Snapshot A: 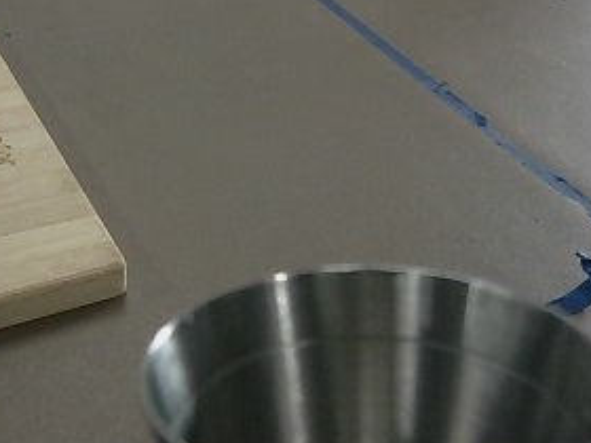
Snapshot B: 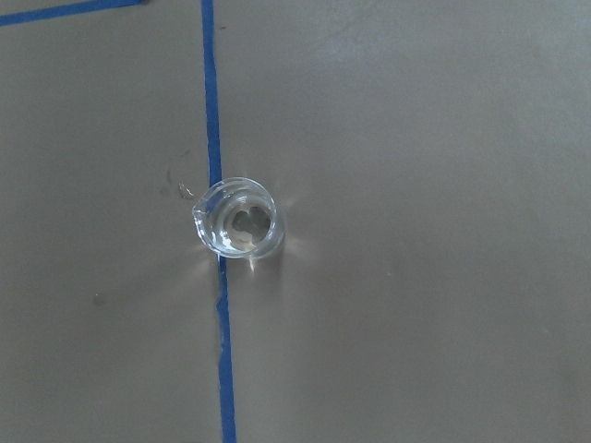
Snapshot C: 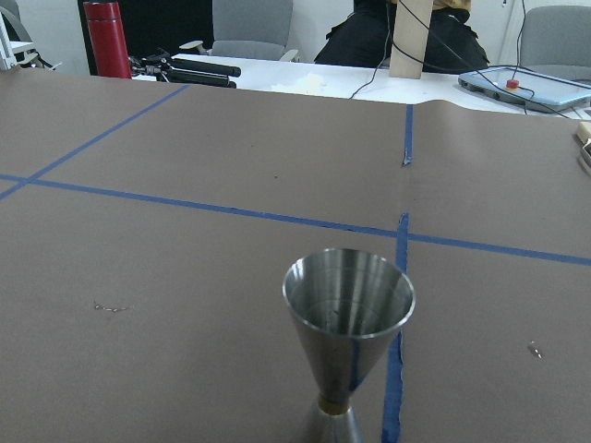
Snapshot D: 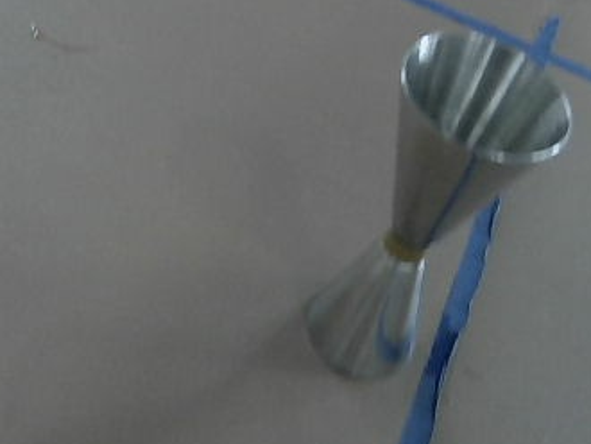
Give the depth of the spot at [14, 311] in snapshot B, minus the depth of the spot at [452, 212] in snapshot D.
8.6 centimeters

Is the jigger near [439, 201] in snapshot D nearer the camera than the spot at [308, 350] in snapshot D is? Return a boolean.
true

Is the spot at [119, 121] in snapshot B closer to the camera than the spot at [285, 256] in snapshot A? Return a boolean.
true

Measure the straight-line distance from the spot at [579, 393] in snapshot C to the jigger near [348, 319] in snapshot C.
18.2 centimeters

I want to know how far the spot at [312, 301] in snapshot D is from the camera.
32.2 centimeters

